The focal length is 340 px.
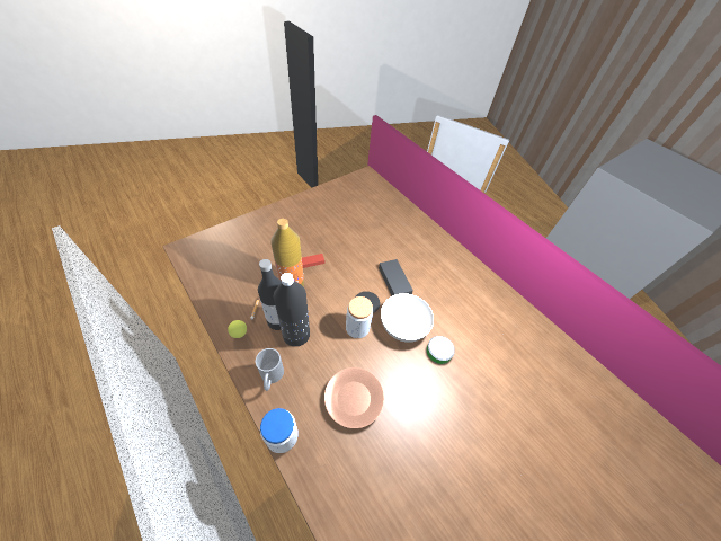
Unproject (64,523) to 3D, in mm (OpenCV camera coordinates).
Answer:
(-1193, 1020, 1364)

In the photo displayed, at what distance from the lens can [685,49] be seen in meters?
1.902

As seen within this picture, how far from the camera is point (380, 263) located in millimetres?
1271

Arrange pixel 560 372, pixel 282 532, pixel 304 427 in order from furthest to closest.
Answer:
1. pixel 282 532
2. pixel 560 372
3. pixel 304 427

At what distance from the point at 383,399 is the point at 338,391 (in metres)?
0.134

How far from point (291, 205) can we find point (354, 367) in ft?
2.585

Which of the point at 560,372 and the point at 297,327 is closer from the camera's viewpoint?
the point at 297,327

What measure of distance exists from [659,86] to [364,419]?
261.6 centimetres

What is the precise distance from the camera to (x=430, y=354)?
41.93 inches

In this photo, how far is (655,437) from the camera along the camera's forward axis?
984mm

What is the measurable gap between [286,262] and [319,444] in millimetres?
529

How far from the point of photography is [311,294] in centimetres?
120.3

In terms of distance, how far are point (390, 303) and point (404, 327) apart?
0.093 m

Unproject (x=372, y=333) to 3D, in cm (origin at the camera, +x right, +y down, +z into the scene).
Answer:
(3.9, 20.8, 112.7)

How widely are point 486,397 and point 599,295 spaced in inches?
18.07

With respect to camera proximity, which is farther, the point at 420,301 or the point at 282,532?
the point at 282,532

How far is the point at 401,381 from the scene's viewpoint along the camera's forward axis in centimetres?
103.3

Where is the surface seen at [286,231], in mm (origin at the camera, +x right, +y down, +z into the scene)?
(-217, -114, 993)

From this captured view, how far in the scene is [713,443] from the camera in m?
0.940

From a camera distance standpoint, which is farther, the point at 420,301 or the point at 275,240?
the point at 420,301

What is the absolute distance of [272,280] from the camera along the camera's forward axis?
0.936 metres

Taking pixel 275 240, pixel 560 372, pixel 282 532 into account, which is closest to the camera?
pixel 275 240

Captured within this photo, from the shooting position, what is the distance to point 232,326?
1.045 meters
